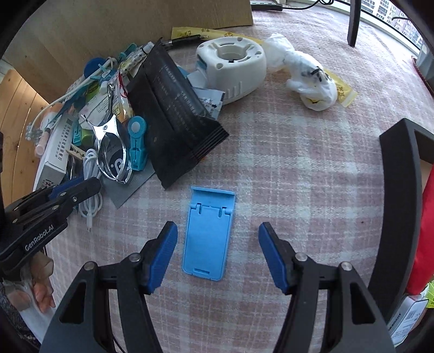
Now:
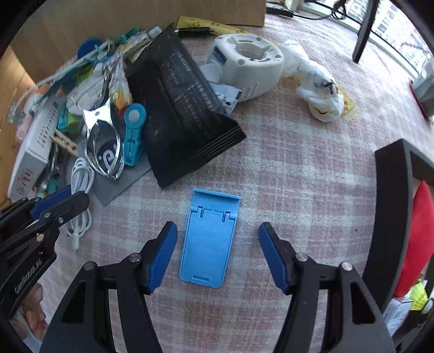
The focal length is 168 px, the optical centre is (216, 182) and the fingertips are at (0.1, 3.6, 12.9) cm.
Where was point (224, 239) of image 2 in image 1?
[222, 233]
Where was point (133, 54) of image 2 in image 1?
[132, 70]
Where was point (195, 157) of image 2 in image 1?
[188, 159]
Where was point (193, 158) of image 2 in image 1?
[186, 159]
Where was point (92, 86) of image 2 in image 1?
[100, 102]
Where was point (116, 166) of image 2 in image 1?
[124, 171]
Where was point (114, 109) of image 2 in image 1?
[119, 122]
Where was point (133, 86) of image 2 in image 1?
[133, 101]
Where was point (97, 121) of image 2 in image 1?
[106, 133]
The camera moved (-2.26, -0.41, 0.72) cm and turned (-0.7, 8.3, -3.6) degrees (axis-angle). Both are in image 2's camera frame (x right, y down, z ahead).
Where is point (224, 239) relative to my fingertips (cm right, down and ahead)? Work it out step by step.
Same point in image 1: (222, 233)
Lens distortion: small
Corrected for the turn = (222, 233) rotated by (0.7, -8.3, 3.6) degrees = (194, 231)
Parallax in x = 194 - 224 = -30 px
Pixels from centre = 194 - 216 = -22 px
Depth = (focal length · move right - pixels from centre · move ahead) / parallax = (168 · (-2.26) - (-22) · 0.72) / (-30) = (-379.68 - (-15.84)) / (-30) = -363.84 / (-30) = 12.1 cm
Right of the camera ≈ 0.6 cm
Down from the camera ≈ 4.3 cm
Offset = (right, down, depth) - fingertips = (0.6, 4.3, 12.1) - (0.1, 3.6, 12.9) = (0.5, 0.7, -0.8) cm
Would closing now pinch that exact spot? yes
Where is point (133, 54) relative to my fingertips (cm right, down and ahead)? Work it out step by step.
Same point in image 1: (132, 70)
Lens distortion: too large to triangulate
Estimated depth ≈ 13.1 cm
Right of the camera ≈ -9.5 cm
Down from the camera ≈ -14.4 cm
Offset = (right, down, depth) - fingertips = (-9.5, -14.4, 13.1) - (0.1, 3.6, 12.9) = (-9.6, -18.0, 0.2) cm
Would closing now pinch that exact spot? no
